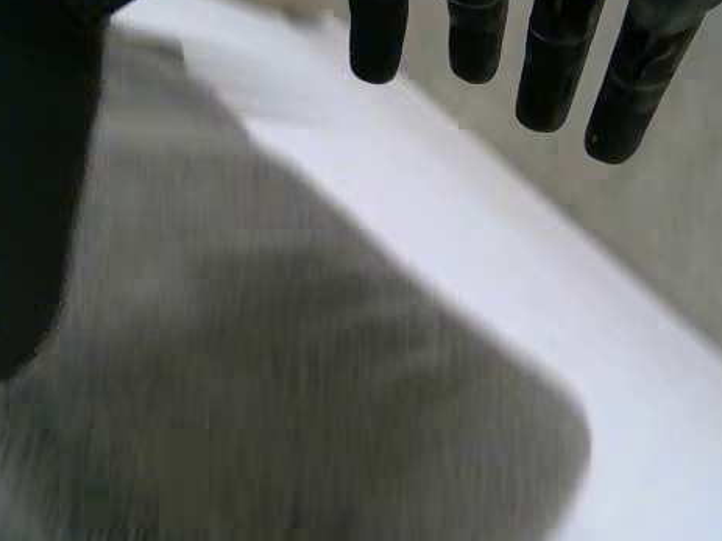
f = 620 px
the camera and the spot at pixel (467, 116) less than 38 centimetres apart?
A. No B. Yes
A
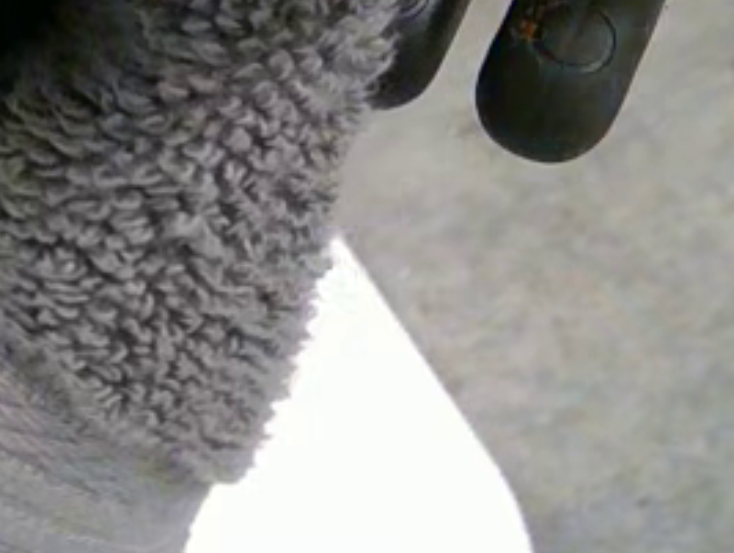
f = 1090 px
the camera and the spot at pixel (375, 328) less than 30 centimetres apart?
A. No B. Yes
A
